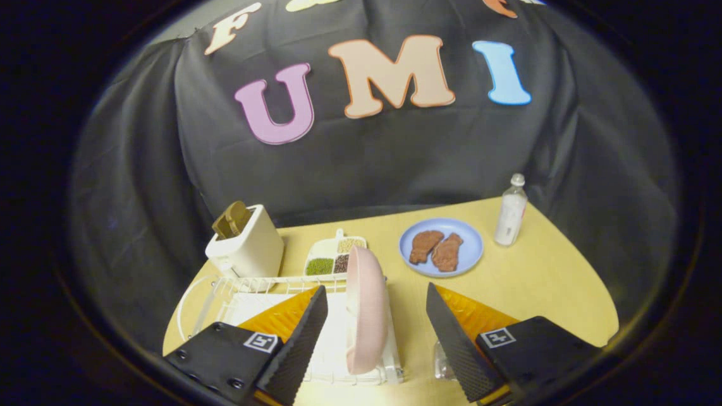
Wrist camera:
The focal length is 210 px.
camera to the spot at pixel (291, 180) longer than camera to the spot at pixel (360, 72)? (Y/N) Y
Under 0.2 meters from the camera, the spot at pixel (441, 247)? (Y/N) N
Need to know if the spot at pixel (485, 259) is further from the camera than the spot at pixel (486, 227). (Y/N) N
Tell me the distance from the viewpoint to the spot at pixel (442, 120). 0.569 meters
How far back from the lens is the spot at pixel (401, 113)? 0.574 meters
